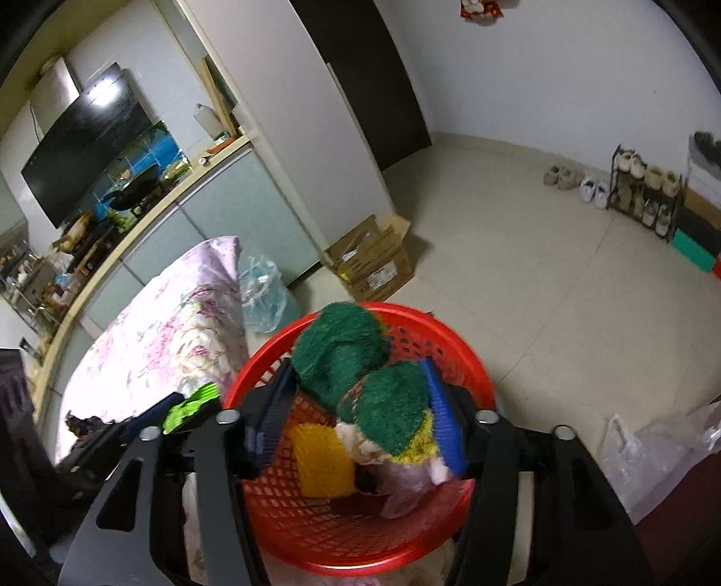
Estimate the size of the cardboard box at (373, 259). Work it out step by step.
Actual span ≈ 31.1 cm
Edges: (343, 284), (408, 232)
Apparent span = sqrt((408 - 343)^2 + (284 - 232)^2) = 83 px
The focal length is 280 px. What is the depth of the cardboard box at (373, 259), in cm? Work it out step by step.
Depth = focal length * actual span / apparent span = 280 * 31.1 / 83 = 104.9 cm
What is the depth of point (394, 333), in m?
0.23
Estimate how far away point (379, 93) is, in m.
1.61
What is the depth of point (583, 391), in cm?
58.3
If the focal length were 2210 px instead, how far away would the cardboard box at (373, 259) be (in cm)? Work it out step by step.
Depth = focal length * actual span / apparent span = 2210 * 31.1 / 83 = 828.1 cm
